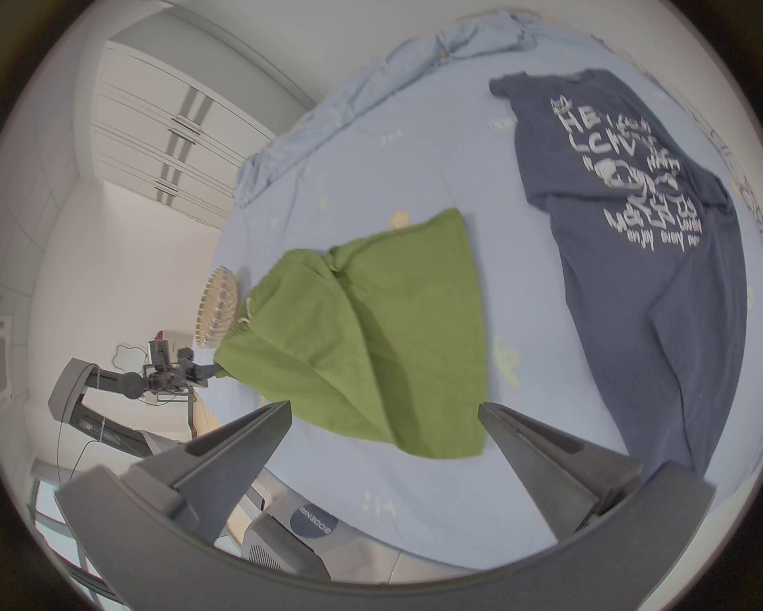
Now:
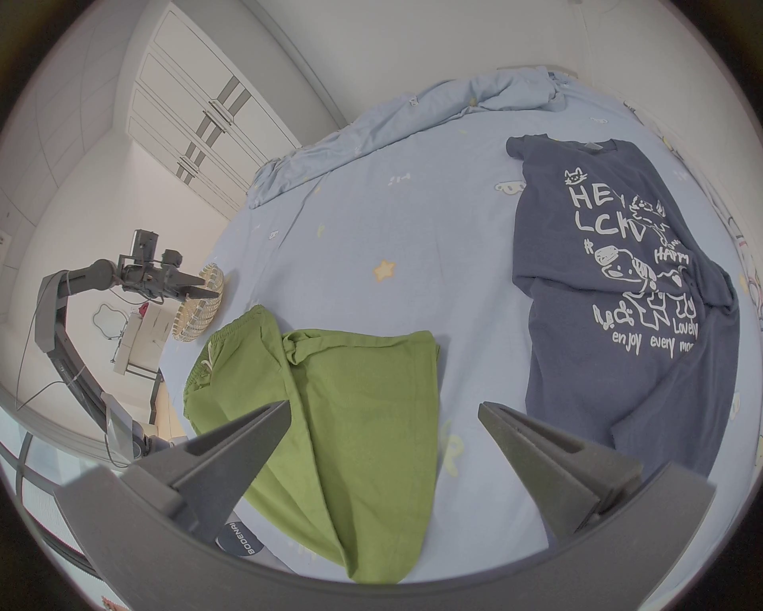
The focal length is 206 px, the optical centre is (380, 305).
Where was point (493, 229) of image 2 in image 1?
[497, 161]
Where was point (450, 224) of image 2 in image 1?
[454, 165]
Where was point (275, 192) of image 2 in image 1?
[263, 184]
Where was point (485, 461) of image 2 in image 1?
[545, 366]
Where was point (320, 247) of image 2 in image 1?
[329, 217]
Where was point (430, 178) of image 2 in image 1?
[423, 129]
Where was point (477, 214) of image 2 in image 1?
[477, 151]
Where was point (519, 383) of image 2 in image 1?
[557, 288]
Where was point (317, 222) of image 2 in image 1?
[318, 196]
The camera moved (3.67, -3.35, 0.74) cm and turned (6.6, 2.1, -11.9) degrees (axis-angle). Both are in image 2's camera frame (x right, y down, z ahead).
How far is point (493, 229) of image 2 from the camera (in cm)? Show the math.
Same point in image 1: (497, 161)
Lens distortion: too large to triangulate
Depth ≈ 24.2 cm
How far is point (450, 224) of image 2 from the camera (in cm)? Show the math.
Same point in image 1: (454, 165)
Lens distortion: too large to triangulate
Depth ≈ 27.7 cm
